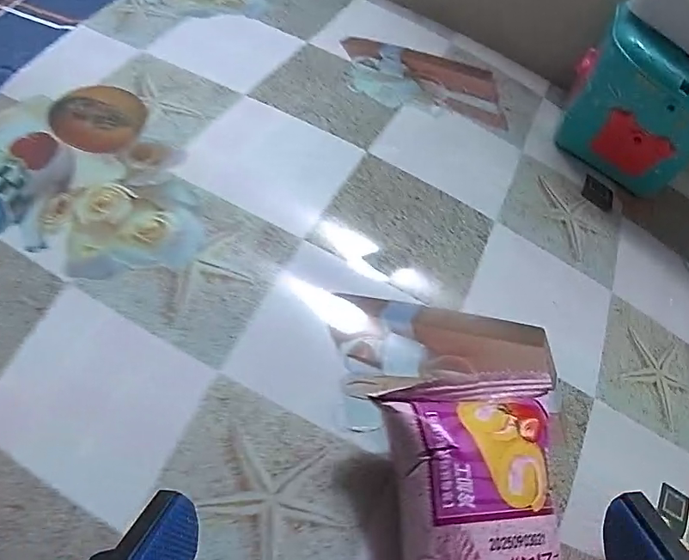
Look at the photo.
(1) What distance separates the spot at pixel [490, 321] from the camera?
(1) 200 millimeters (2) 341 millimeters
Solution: 1
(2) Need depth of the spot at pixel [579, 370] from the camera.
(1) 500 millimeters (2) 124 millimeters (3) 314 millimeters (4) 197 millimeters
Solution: 4
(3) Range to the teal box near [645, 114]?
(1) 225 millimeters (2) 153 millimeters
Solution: 1
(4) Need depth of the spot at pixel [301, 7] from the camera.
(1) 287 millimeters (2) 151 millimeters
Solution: 1
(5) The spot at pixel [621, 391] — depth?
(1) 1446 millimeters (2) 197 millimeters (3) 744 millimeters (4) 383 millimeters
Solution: 2
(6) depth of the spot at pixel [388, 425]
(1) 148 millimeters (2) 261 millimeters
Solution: 1
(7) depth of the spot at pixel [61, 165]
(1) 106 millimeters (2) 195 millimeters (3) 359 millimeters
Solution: 2
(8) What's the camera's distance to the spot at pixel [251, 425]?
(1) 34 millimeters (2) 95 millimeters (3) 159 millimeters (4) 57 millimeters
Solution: 3
